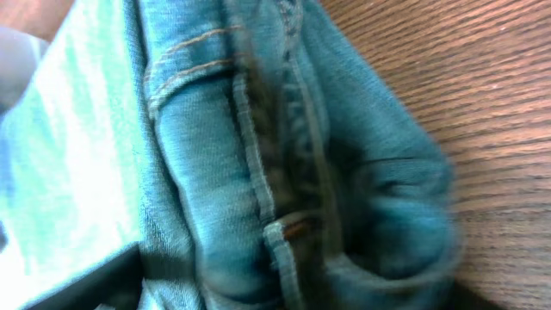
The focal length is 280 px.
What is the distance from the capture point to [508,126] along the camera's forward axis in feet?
0.264

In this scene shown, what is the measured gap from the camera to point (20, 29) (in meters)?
0.255

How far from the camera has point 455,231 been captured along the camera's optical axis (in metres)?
0.089

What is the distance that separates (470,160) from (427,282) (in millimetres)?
41

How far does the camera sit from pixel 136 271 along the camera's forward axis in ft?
0.266

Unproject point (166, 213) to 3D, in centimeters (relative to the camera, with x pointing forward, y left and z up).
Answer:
(8.0, 3.1, -1.7)

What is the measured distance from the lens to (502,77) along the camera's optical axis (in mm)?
80

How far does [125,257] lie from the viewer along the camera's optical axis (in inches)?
3.07

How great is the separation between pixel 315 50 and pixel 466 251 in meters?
0.083

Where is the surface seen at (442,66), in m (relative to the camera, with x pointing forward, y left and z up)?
(0.088, -0.054, 0.028)

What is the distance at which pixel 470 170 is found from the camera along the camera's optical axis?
0.282 feet

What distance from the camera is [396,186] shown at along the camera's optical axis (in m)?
0.088

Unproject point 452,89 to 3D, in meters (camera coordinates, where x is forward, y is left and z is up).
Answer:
(0.087, -0.056, 0.020)

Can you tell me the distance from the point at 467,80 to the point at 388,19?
3.3 centimetres

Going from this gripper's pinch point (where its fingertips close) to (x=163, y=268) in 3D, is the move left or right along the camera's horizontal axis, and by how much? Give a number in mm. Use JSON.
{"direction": "left", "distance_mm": 31}

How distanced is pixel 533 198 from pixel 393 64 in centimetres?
5.7

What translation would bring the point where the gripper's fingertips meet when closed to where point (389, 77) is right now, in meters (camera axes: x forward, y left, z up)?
(0.001, -0.040, 0.061)

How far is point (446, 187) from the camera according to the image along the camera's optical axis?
8.8 centimetres

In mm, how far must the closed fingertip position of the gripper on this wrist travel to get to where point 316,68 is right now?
67

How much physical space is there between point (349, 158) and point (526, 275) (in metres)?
0.060
